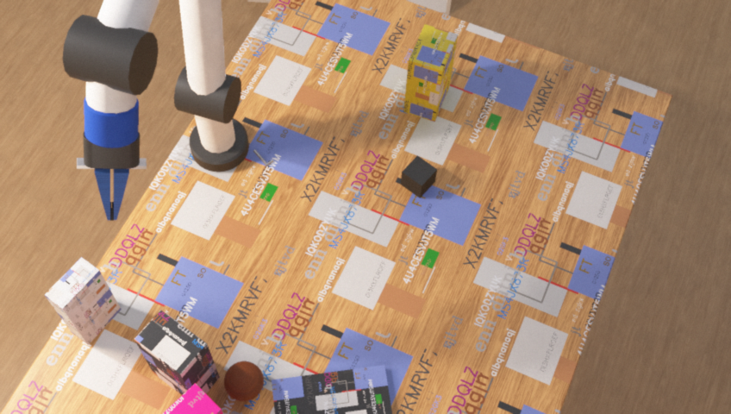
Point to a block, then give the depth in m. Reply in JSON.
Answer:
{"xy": [418, 176], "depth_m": 1.733}

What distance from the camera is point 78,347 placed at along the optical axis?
1.609m

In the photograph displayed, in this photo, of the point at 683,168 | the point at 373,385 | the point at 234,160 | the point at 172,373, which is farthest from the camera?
the point at 683,168

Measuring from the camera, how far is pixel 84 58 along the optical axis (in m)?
1.189

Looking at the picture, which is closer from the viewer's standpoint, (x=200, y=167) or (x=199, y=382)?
(x=199, y=382)

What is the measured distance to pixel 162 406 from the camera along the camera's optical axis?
5.122 ft

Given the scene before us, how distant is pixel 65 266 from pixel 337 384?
4.129 feet

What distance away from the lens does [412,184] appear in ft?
5.720

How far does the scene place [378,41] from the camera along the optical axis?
194.5 centimetres

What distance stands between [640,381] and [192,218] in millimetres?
1325

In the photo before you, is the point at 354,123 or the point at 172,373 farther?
the point at 354,123

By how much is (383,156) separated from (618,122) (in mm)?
483

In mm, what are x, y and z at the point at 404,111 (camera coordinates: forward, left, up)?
(1857, -79, 192)

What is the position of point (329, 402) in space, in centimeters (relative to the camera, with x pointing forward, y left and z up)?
(155.8, 6.0, -33.0)

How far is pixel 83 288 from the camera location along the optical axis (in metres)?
1.486

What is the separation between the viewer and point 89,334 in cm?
159.1

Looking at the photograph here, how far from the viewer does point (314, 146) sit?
5.962 feet

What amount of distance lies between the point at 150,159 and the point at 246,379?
1.351 meters
